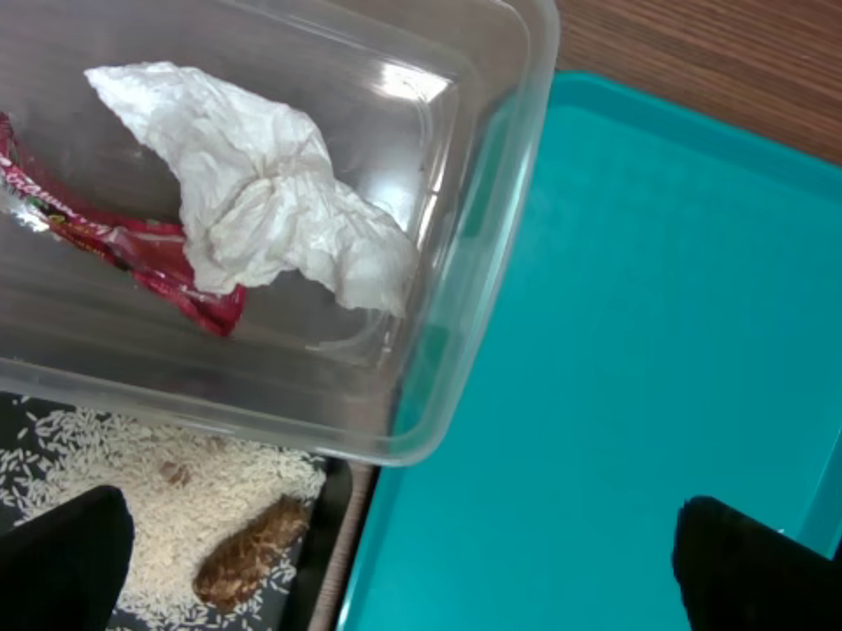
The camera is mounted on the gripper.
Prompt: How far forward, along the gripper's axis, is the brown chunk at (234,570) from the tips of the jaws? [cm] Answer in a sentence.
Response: The remaining forward travel before the fingers are even with the brown chunk at (234,570) is 14.1cm.

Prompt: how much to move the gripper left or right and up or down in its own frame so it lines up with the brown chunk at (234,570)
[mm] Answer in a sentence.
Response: To line the gripper up with the brown chunk at (234,570) in its own frame, it should move 90mm left and 182mm down.

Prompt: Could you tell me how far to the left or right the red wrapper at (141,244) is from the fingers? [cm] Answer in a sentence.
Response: The side-to-side move that centers the gripper on the red wrapper at (141,244) is 11.8cm left.

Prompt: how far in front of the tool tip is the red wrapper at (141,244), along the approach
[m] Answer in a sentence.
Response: Depth-wise, along the approach, the red wrapper at (141,244) lies in front of the fingers by 0.172m.

